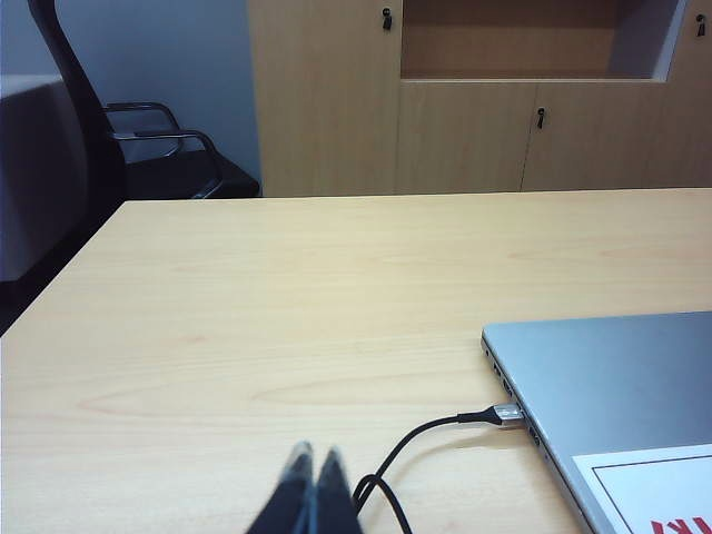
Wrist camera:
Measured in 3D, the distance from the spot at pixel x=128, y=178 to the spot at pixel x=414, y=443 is 190 cm.
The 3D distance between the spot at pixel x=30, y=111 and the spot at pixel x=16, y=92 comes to 8 cm.
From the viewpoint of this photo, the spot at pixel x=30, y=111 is 172 cm away.
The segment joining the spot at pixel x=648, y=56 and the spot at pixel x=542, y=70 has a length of 41 cm.
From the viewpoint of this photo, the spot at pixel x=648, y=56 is 201 cm away.
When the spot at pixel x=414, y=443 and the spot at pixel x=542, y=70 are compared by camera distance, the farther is the spot at pixel x=542, y=70.
